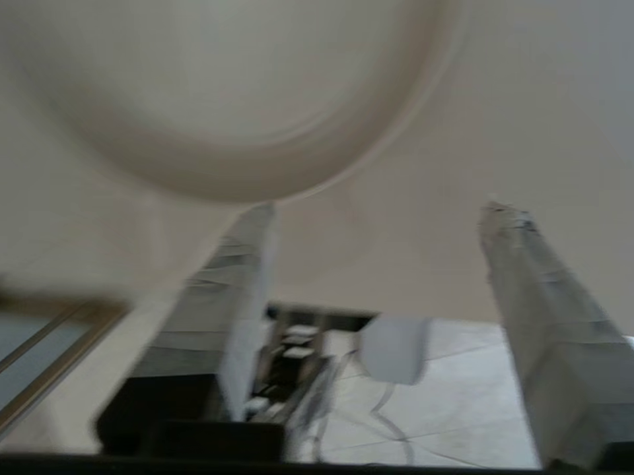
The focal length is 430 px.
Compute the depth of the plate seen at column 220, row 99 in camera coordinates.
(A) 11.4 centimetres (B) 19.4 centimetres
B
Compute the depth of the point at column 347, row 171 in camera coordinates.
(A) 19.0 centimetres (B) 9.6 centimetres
A
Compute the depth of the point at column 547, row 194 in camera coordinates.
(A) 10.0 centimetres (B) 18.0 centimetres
B
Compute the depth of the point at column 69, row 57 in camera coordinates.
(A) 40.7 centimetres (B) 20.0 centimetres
B
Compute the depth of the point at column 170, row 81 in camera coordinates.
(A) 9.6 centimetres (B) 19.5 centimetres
B
